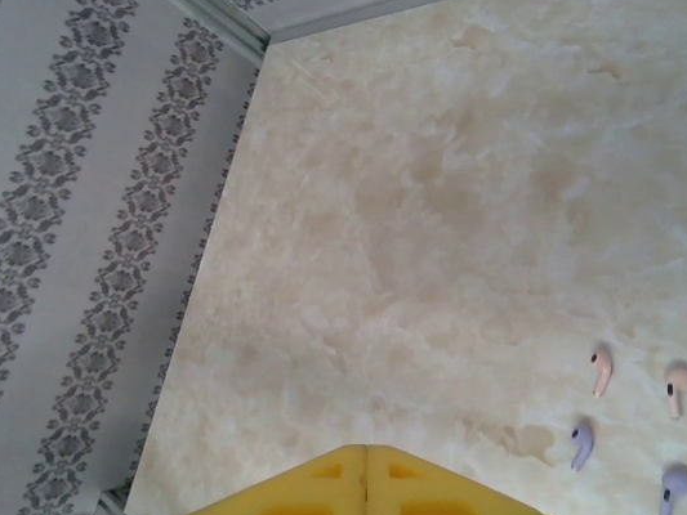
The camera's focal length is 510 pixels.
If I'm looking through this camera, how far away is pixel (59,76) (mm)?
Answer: Looking through the camera, pixel (59,76) is about 652 mm away.
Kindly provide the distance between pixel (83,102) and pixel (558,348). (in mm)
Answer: The real-world distance between pixel (83,102) and pixel (558,348) is approximately 642 mm.
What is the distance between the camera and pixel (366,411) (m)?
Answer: The estimated depth of pixel (366,411) from the camera is 0.478 m.
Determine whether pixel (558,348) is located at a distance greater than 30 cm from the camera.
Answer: Yes
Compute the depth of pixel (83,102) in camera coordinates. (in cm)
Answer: Along the camera's viewing axis, pixel (83,102) is 67.4 cm out.
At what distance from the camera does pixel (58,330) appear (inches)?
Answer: From where the picture was taken, pixel (58,330) is about 26.7 in away.
